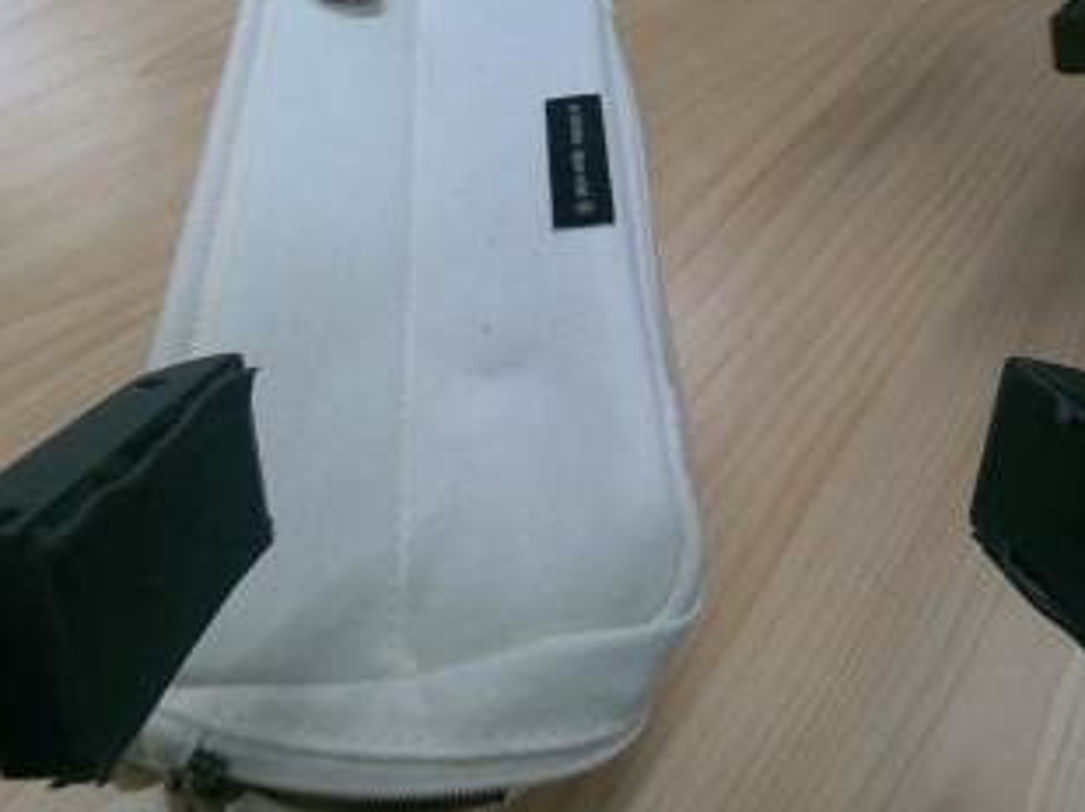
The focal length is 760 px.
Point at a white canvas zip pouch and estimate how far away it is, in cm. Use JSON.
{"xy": [428, 663], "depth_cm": 11.6}
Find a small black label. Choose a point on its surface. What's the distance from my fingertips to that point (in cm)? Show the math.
Where the fingertips would meet: pixel (638, 409), depth ~ 11.2 cm
Small black label: pixel (582, 204), depth ~ 15.5 cm
Ahead = object depth - fingertip depth = 15.5 - 11.2 = 4.3 cm
Right of the fingertips ~ -0.7 cm
Down from the fingertips ~ -4.1 cm
Distance = sqrt(ahead**2 + right**2 + down**2) = sqrt(4.3**2 + (-0.7)**2 + (-4.1)**2) = 6.0 cm
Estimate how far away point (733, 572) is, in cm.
17.5
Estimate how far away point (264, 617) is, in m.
0.116
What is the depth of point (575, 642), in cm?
11.6
